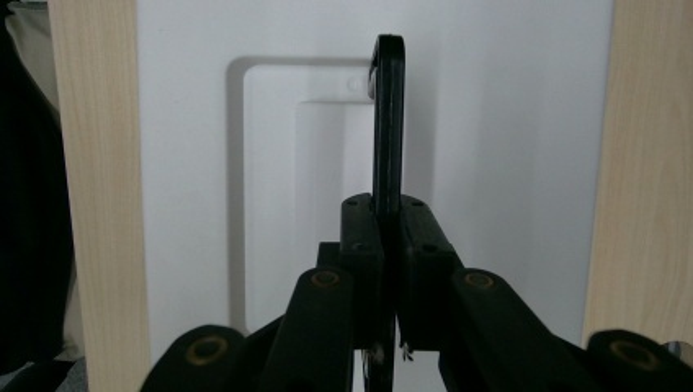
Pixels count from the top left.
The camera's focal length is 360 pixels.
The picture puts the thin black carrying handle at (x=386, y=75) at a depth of 0.09 metres.
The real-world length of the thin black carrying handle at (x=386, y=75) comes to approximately 0.05 metres.
